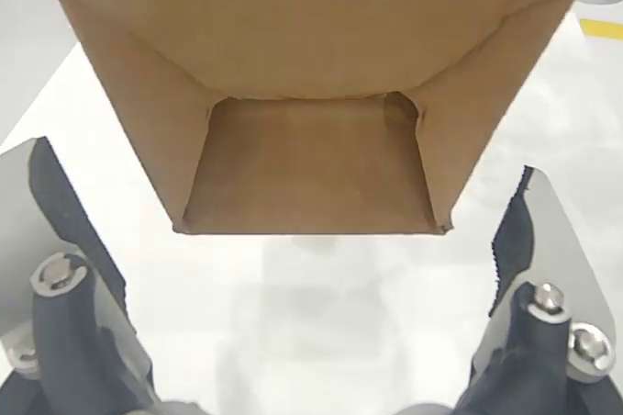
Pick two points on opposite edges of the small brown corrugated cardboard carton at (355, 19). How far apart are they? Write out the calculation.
True span ~ 7.5 cm
Edge pixels: (69, 19), (561, 19)
Apparent span = 561 - 69 = 492 px
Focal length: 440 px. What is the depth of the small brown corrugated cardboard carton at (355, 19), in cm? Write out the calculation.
Depth = focal length * true span / apparent span = 440 * 7.5 / 492 = 6.7 cm
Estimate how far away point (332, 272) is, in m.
0.34
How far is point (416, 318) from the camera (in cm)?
31.8
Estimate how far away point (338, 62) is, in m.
0.08
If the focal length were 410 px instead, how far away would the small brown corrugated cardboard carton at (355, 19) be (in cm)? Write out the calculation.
Depth = focal length * true span / apparent span = 410 * 7.5 / 492 = 6.2 cm
